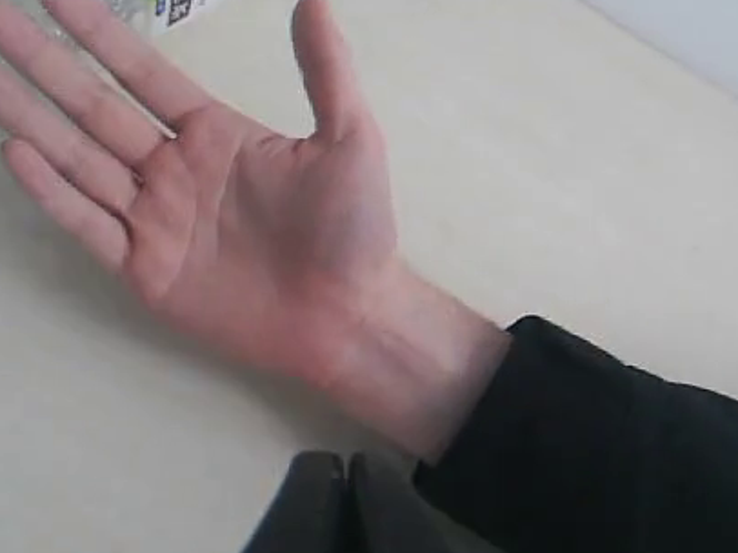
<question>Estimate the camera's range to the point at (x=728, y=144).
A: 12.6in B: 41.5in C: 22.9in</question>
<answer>C</answer>
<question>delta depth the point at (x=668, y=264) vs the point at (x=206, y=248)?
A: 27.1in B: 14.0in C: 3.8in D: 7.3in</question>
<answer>D</answer>
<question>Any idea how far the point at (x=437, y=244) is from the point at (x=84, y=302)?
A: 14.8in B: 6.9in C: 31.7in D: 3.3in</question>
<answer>B</answer>
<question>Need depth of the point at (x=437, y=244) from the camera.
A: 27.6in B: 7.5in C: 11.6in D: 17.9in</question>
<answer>D</answer>
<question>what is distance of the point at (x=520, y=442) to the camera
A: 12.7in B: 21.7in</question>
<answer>A</answer>
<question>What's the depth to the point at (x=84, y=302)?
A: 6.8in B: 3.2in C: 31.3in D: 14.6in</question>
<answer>D</answer>
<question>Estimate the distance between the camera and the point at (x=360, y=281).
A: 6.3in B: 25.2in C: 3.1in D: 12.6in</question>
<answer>D</answer>
